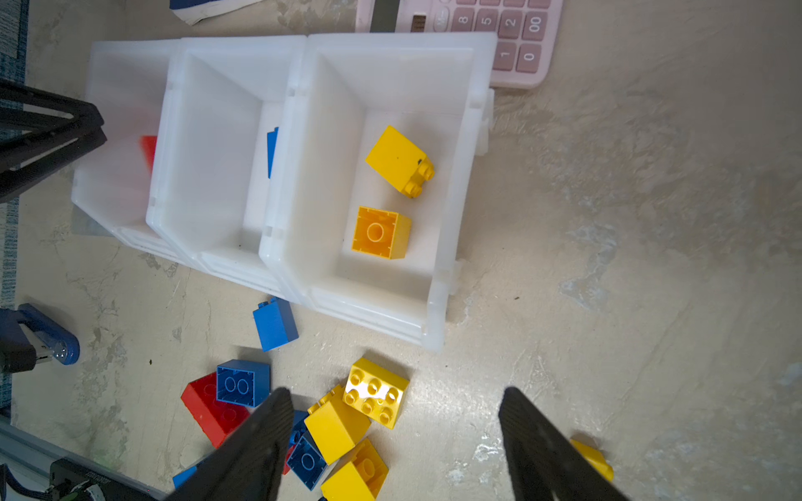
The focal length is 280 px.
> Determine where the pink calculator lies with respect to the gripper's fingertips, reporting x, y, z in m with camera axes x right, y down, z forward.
0.093, -0.202, 0.108
